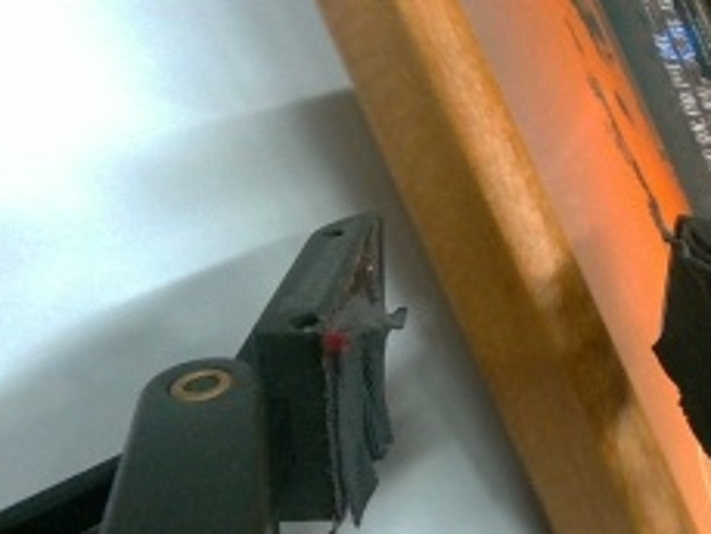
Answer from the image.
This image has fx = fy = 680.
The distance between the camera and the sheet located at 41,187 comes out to 12.7 cm.
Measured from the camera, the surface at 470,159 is 10.4 cm away.
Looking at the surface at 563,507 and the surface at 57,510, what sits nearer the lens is the surface at 57,510.
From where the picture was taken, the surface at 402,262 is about 14.8 cm away.
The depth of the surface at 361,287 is 9.0 cm.
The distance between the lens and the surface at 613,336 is 10.1 cm.
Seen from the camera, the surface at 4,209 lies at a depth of 12.3 cm.
